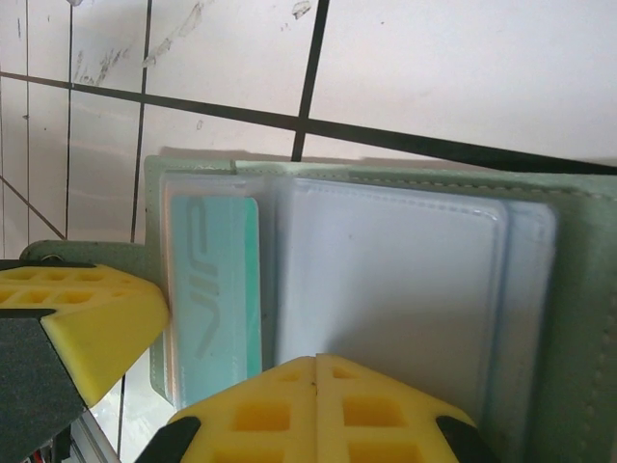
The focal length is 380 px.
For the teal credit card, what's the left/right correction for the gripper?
3.2 cm left

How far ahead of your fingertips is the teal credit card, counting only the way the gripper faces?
Roughly 2.7 cm

